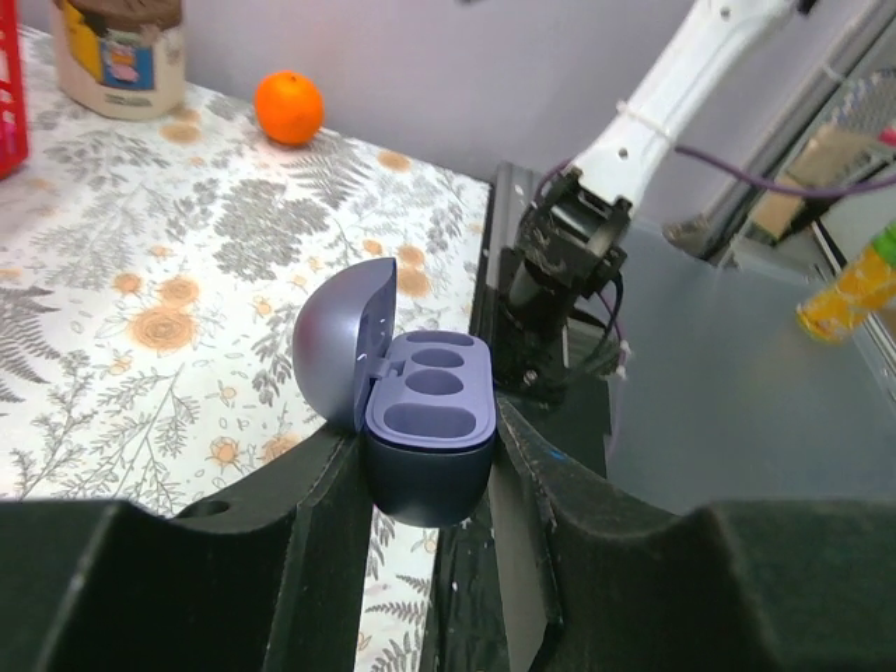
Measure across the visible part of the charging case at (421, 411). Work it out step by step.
True size ~ 5.4 cm
Edge pixels: (332, 277), (480, 498)
Size in pixels = sqrt((480 - 332)**2 + (498 - 277)**2) = 266 px
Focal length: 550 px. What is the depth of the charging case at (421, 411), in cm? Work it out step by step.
Depth = focal length * true size / size in pixels = 550 * 5.4 / 266 = 11.2 cm
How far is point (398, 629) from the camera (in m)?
0.322
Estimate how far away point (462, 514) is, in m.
0.112
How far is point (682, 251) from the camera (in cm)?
73.2
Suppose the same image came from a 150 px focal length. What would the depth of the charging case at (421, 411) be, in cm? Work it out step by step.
Depth = focal length * true size / size in pixels = 150 * 5.4 / 266 = 3.0 cm
